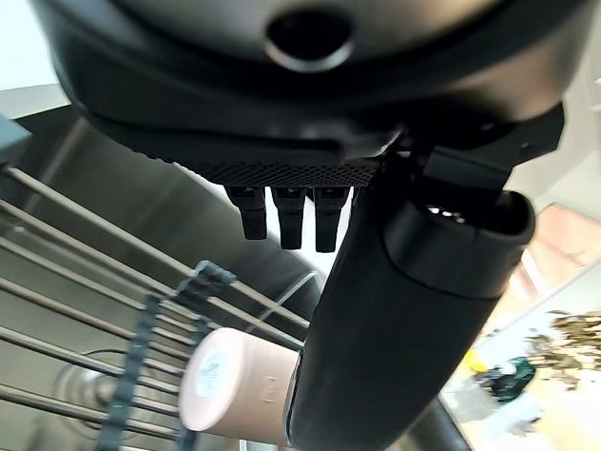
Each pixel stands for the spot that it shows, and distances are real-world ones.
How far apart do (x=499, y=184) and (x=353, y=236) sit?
3.1 centimetres

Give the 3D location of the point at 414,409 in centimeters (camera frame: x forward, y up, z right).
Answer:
(7.3, -4.9, 3.0)

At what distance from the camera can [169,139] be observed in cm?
5.9

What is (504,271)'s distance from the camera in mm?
55

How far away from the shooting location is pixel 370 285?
6.4 cm

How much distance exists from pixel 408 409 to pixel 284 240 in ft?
0.433

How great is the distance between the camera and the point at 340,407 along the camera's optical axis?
0.080 meters

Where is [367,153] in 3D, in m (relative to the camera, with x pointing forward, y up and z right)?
(0.060, 0.015, 0.014)

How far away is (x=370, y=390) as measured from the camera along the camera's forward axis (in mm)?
73

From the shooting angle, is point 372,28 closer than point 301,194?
Yes

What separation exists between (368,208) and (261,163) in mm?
25

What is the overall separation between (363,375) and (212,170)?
6.6cm

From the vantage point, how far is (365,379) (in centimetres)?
7.3

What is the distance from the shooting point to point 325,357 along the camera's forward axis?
0.256ft

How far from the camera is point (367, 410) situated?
0.077 meters

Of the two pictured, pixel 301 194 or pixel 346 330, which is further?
pixel 301 194

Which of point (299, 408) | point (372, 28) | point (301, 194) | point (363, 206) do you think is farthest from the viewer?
point (301, 194)
